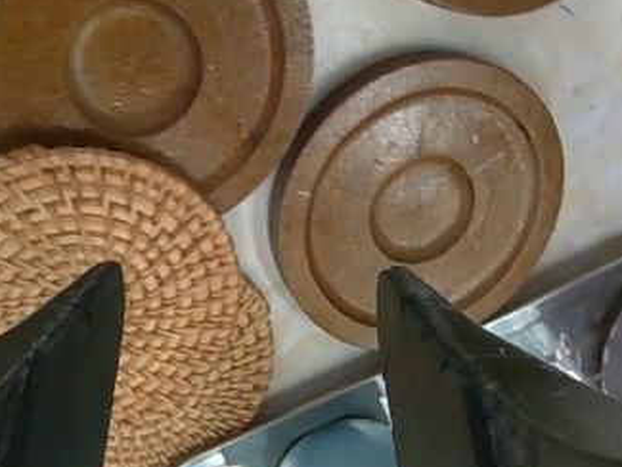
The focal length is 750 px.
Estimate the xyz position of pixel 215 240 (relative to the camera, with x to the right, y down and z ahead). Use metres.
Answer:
(-0.030, 0.002, 0.232)

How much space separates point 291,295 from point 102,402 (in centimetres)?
14.5

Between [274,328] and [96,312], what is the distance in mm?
153

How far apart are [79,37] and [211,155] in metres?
0.053

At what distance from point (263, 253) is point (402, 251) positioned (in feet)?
0.166

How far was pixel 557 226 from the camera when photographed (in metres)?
0.302

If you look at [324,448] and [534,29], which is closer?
[534,29]

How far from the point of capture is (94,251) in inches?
8.63

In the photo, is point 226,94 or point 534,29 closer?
point 226,94

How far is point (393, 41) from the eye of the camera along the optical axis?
0.800ft

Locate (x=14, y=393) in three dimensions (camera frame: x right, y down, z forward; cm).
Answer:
(-3.4, 1.8, 8.4)

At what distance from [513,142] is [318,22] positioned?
0.082 m

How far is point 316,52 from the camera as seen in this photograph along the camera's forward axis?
23.6 cm

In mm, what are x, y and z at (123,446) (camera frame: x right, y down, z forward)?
(-67, 75, 263)

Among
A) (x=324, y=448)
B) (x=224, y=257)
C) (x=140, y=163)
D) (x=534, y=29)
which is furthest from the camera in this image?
(x=324, y=448)

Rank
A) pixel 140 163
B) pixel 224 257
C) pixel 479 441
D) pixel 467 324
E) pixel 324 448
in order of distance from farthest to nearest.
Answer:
pixel 324 448 > pixel 224 257 > pixel 140 163 > pixel 467 324 > pixel 479 441

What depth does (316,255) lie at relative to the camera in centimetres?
25.5

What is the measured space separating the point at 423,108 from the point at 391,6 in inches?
1.35

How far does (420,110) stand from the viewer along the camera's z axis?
24.7 cm

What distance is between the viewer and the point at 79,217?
212 mm

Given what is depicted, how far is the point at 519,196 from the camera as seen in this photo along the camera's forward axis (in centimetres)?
27.6

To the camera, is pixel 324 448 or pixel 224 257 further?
pixel 324 448

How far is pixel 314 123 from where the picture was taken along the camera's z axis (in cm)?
23.7
